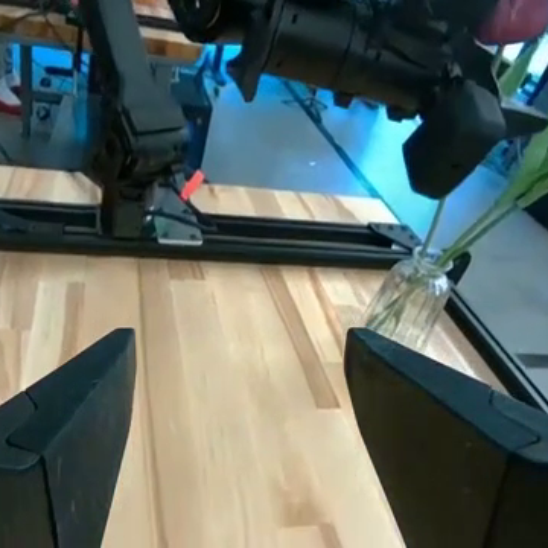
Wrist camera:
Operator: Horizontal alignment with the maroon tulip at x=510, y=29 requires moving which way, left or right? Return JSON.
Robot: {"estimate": "right"}
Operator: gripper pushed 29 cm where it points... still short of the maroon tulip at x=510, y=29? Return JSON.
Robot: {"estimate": false}
